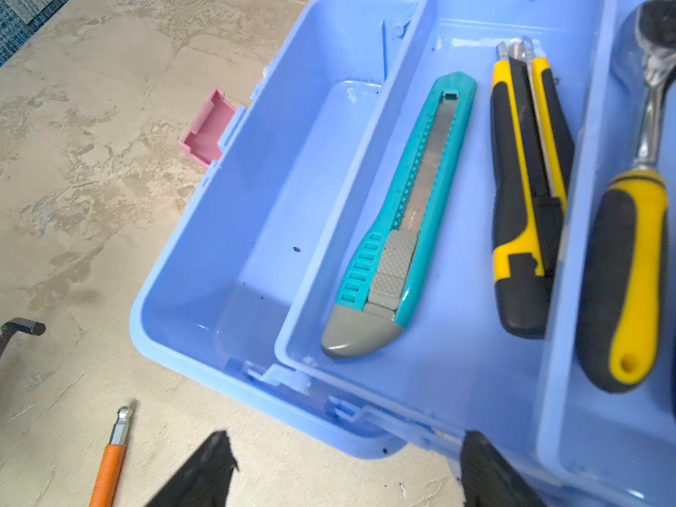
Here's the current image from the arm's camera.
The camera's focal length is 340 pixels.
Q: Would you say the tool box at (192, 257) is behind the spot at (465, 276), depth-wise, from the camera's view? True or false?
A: True
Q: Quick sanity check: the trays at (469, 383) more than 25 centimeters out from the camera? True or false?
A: False
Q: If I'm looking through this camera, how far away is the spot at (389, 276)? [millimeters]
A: Estimated at 144 millimeters.
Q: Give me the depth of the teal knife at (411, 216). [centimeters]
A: Maybe 15.8 centimeters.
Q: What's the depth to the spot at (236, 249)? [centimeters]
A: The camera is 24.3 centimeters from the spot at (236, 249).
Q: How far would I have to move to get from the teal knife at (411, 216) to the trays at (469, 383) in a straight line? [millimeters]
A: It's about 72 millimeters.
